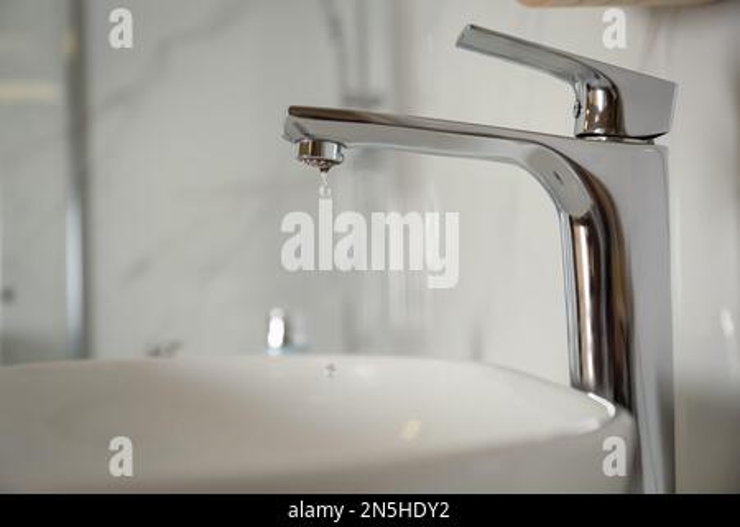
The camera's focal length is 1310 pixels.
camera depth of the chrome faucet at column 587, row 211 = 67.7 cm
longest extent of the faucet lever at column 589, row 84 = 11.9 cm
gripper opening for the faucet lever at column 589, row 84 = 3.8 cm
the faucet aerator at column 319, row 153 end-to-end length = 2.2 cm
